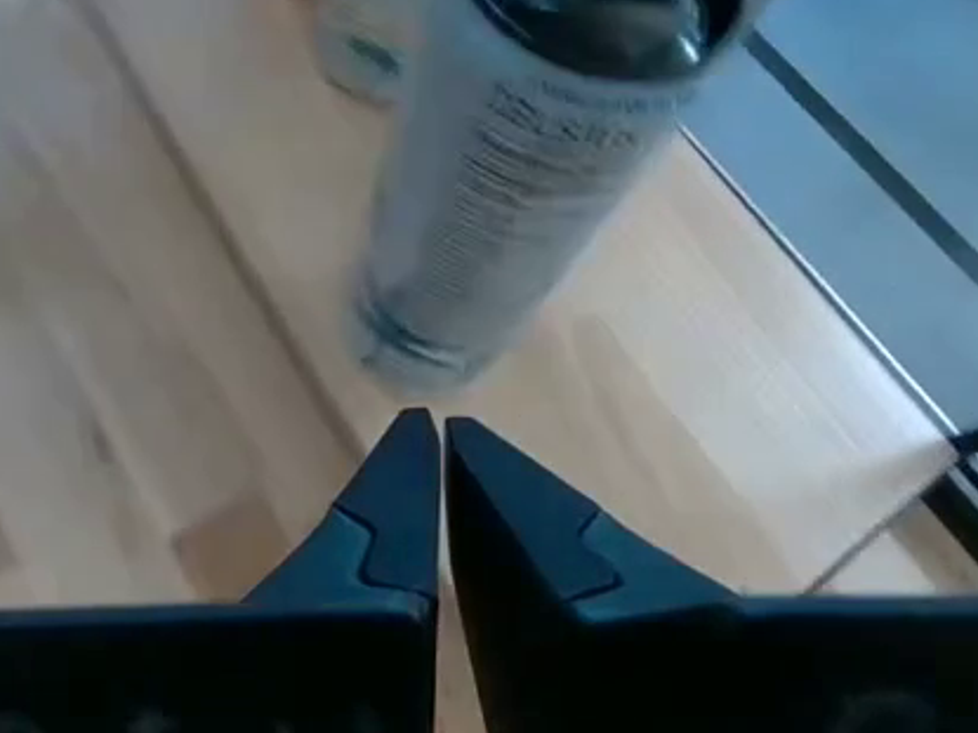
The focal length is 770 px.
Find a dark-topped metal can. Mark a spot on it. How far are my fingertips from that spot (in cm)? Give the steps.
Where the fingertips would meet: at (461, 441), depth ≈ 10.9 cm
Dark-topped metal can: at (587, 15), depth ≈ 12.5 cm
Forward = object depth - fingertip depth = 12.5 - 10.9 = 1.6 cm
Right of the fingertips ≈ 2.2 cm
Down from the fingertips ≈ -6.7 cm
Total distance = √(forward² + right² + down²) = √(1.6² + 2.2² + (-6.7)²) = 7.2 cm
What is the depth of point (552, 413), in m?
0.269
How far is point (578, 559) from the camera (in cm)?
6.4
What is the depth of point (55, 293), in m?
0.304
